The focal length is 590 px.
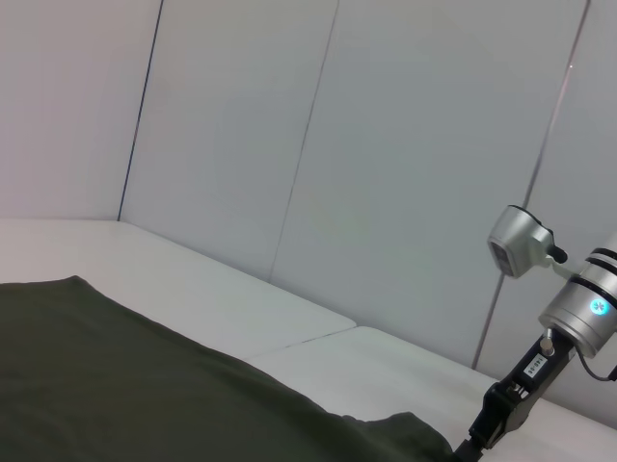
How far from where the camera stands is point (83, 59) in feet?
3.41

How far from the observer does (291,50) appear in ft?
3.29

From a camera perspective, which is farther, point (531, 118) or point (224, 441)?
point (531, 118)

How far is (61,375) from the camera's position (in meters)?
0.53

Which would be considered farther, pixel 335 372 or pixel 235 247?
pixel 235 247

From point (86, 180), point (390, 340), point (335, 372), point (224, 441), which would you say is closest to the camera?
point (224, 441)

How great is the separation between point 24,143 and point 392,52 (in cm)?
62.4

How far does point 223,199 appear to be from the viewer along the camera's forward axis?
1.09m

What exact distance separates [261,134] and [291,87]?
9.8cm

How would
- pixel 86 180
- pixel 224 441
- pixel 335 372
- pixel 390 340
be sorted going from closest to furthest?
pixel 224 441 → pixel 335 372 → pixel 390 340 → pixel 86 180

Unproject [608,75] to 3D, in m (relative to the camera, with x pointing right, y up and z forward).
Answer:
(0.391, 0.204, 0.757)

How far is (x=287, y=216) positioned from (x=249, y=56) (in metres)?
0.29

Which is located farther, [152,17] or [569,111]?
[152,17]

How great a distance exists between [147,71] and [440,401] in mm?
838

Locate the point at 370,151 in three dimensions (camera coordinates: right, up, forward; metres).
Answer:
(0.109, 0.133, 0.932)

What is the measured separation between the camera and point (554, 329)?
543mm

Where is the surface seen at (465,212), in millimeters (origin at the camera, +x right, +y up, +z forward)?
(237, 33, 857)

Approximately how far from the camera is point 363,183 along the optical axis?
941 mm

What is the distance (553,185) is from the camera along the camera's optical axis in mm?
794

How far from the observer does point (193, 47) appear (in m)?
1.11

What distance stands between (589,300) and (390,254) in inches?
16.28

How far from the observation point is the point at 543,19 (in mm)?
797

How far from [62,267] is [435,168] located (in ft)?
1.83
